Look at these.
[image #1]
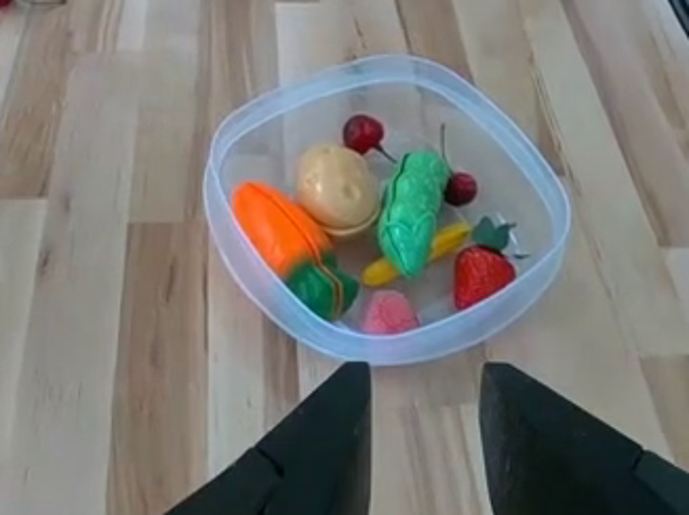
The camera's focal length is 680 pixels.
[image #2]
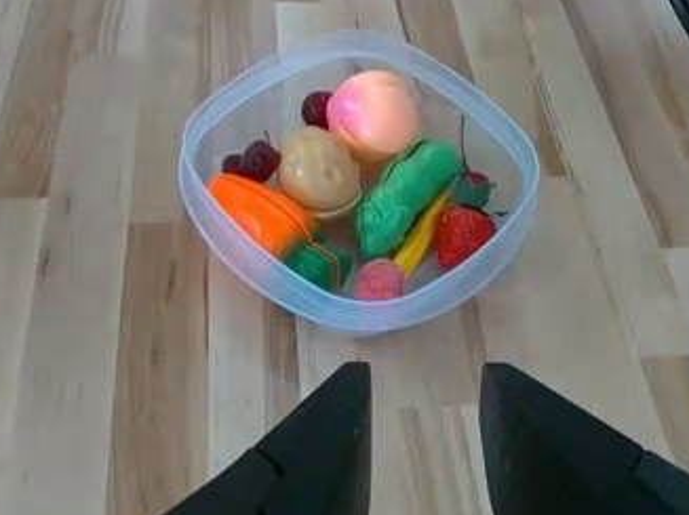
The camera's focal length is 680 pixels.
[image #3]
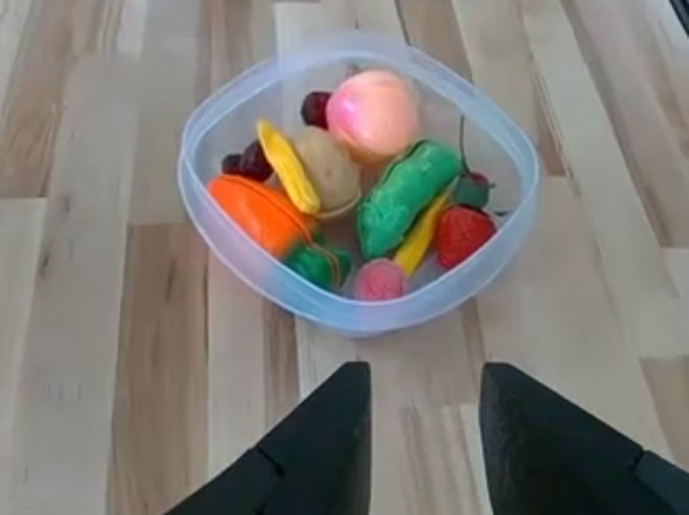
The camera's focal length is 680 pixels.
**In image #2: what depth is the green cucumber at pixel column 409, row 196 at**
Maybe 36.0 centimeters.

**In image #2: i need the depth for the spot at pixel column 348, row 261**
Somewhere near 36.4 centimeters.

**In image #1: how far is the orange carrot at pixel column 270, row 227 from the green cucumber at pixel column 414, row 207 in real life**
Roughly 7.3 centimeters in a straight line.

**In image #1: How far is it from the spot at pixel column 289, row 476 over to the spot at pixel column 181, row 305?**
About 30.0 centimeters.

